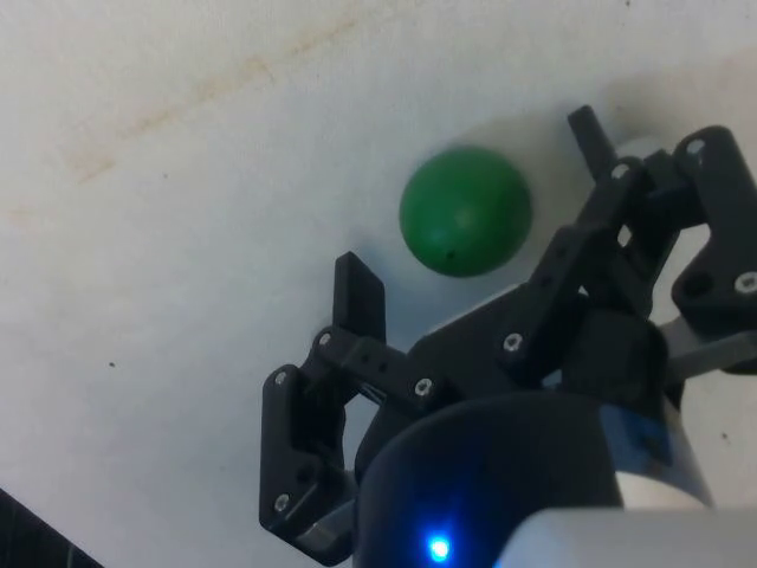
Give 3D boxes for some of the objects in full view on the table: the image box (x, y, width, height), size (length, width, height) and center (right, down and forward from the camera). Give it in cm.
green ball: [400, 147, 132, 130]; [4.1, 3.3, 4.0]; [2.9, -2.7, 23.6] cm

